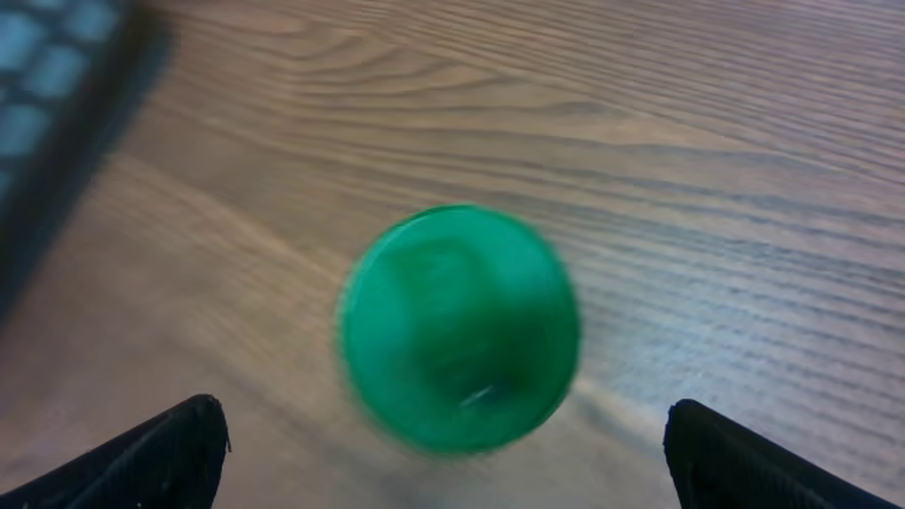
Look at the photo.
Distance from the fingertips to the green lid: 31 millimetres.
